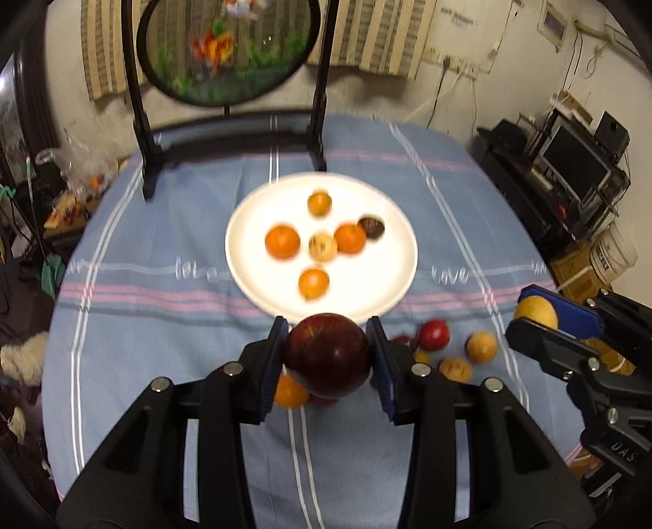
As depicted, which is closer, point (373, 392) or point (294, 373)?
point (294, 373)

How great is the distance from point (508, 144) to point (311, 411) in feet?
4.36

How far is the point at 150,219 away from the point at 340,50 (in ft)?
2.89

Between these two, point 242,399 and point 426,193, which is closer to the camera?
point 242,399

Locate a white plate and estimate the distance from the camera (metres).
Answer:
[253,228], 0.339 metres

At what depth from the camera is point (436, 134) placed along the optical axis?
61.5cm

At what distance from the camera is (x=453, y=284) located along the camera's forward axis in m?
0.34

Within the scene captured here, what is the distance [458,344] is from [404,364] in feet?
0.85

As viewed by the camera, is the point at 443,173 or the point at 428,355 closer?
the point at 428,355

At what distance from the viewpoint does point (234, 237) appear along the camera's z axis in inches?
12.25

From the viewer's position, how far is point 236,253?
0.986 ft

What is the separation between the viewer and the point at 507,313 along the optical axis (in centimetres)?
31.2

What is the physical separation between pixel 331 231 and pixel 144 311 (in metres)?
0.28

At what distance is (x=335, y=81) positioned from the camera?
87.8 cm

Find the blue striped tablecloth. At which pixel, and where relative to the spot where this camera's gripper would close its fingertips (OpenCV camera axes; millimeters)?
[142,326], offset (-225, 49, 110)

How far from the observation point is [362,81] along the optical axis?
888 mm

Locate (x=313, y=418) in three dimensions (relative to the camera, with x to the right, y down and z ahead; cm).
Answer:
(-1.2, 16.6, 22.1)

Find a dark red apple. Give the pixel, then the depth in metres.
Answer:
(327, 355), 0.092 metres

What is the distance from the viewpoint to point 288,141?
448mm

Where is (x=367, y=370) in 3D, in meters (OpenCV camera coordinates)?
(0.018, 0.049, 0.100)
